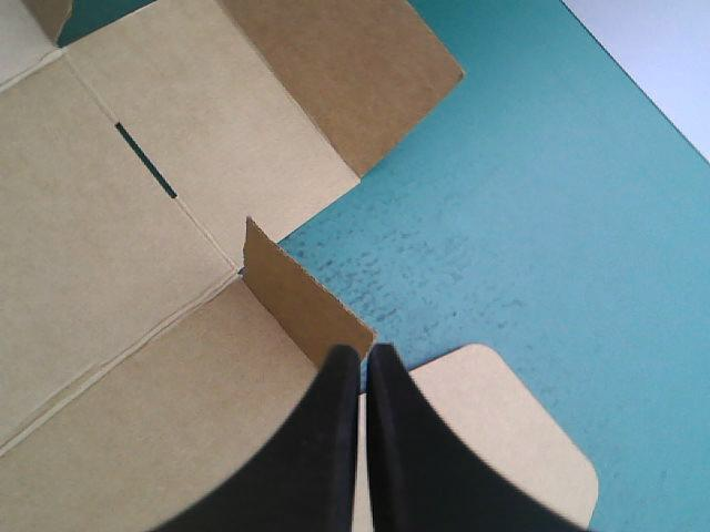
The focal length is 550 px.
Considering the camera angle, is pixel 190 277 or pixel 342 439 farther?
pixel 190 277

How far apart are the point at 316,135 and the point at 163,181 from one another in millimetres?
103

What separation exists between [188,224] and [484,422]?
21.9cm

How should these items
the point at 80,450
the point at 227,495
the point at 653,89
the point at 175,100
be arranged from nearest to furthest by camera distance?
the point at 227,495 < the point at 80,450 < the point at 175,100 < the point at 653,89

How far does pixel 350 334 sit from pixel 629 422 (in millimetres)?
227

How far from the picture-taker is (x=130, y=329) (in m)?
0.310

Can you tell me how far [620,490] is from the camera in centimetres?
34.9

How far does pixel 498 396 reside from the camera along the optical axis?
349mm

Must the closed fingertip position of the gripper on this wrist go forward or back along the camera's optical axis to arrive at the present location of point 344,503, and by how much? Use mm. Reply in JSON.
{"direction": "back", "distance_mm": 57}

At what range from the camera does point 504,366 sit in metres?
0.355

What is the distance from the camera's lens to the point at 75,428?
0.292m

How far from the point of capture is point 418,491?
6.8 centimetres

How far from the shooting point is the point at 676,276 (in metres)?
0.403

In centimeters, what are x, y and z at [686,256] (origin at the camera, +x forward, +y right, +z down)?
(41.0, 24.6, 1.2)

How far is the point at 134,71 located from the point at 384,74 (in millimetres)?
158

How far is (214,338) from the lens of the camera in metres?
0.319

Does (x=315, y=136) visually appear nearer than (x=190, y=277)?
No

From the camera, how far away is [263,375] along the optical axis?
320 mm

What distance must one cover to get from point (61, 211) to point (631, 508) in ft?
1.281

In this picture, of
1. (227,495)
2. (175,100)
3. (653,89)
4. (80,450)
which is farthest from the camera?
(653,89)

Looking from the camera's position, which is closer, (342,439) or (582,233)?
(342,439)

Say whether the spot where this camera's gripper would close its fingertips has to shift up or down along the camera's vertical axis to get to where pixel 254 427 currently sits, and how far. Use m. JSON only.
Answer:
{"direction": "down", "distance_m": 0.074}

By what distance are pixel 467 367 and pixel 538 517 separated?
0.972 ft

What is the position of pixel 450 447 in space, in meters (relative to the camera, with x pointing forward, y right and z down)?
(0.079, 0.014, 0.030)

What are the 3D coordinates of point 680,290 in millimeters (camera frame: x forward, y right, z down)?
(401, 237, 37)

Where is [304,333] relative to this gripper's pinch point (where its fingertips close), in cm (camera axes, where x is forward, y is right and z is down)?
(18.2, -2.9, 2.0)

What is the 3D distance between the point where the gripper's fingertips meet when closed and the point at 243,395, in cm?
21.0
